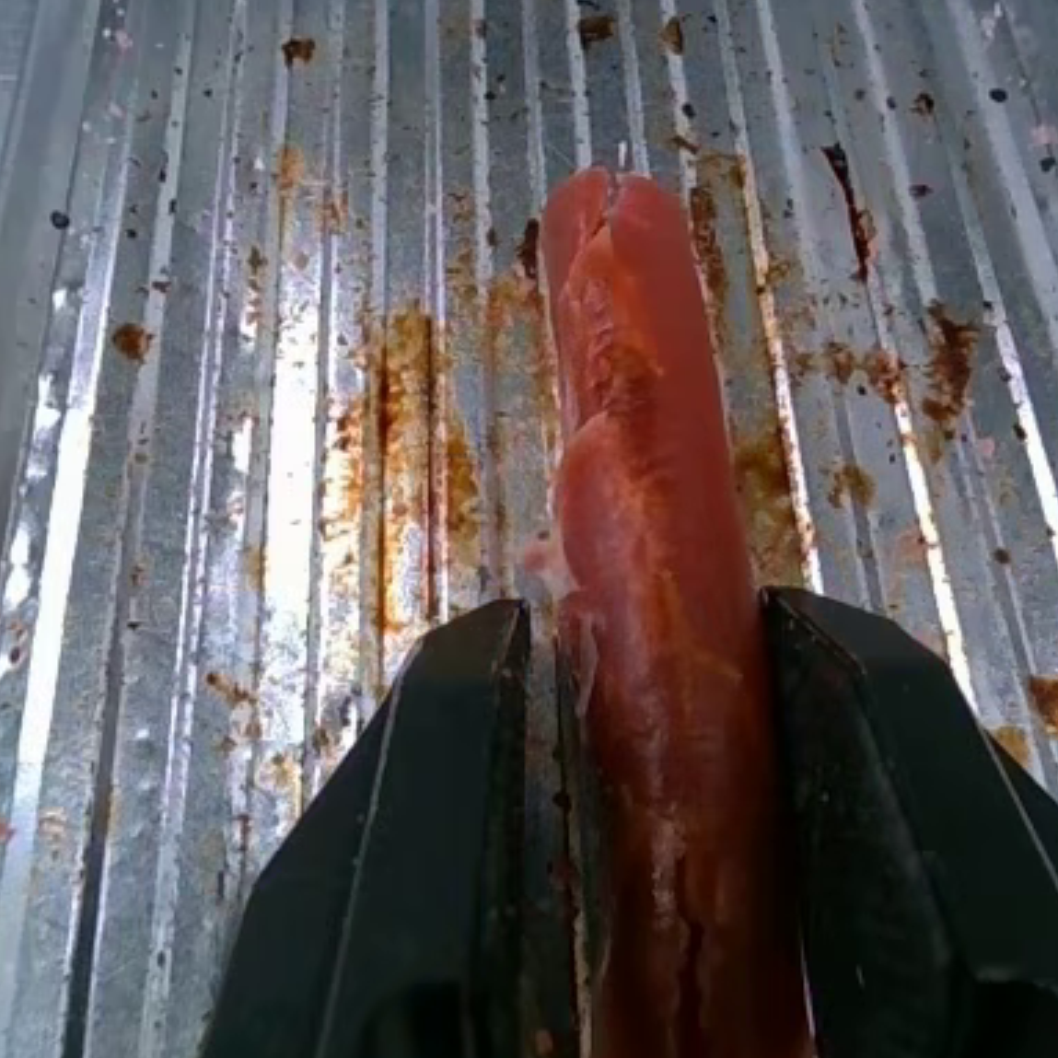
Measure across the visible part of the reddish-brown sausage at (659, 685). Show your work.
Real span ≈ 1.5 cm
Opposite edges: (578, 690), (769, 680)
Span in pixels = sqrt((769 - 578)^2 + (690 - 680)^2) = 191 px
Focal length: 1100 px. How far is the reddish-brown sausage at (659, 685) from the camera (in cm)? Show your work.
Distance from the camera = focal length * real span / span in pixels = 1100 * 1.5 / 191 = 8.6 cm
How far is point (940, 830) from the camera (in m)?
0.063
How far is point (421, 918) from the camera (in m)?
0.058
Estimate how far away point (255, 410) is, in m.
0.122
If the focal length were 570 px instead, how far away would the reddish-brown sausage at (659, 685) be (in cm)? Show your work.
Distance from the camera = focal length * real span / span in pixels = 570 * 1.5 / 191 = 4.5 cm
